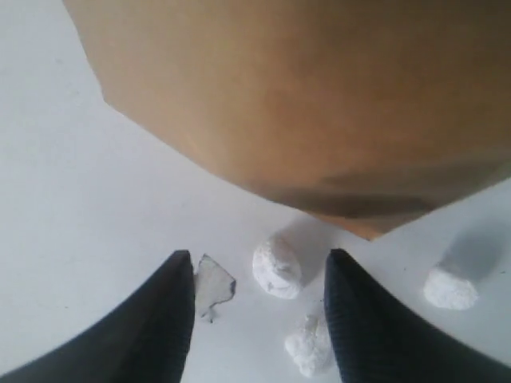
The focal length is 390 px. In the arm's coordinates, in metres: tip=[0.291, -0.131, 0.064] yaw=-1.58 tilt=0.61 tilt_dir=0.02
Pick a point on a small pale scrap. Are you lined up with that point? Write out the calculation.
Small pale scrap: pixel (215, 285)
Going straight down, the gripper lands at: (260, 277)
Error right in the image ≈ -0.020 m
Error up in the image ≈ -0.003 m
Image right, in the arm's axes = (cos(yaw), sin(yaw)) = (cos(-1.58), sin(-1.58)) = (-0.009, -1.000)
Image up, in the arm's axes = (-sin(yaw), cos(yaw)) = (1.000, -0.009)
Move = error right × image right + error up × image up = -0.020 × (-0.009, -1.000) + (-0.003) × (1.000, -0.009) = (-0.003, 0.020) m
Goal = tip + move = (0.291, -0.131) + (-0.003, 0.020) = (0.288, -0.111) m
Distance to move = √((-0.003)² + 0.020²) = 0.02022 m
Lined up (within 0.02 m)? 0.02022 ≥ 0.02, so no
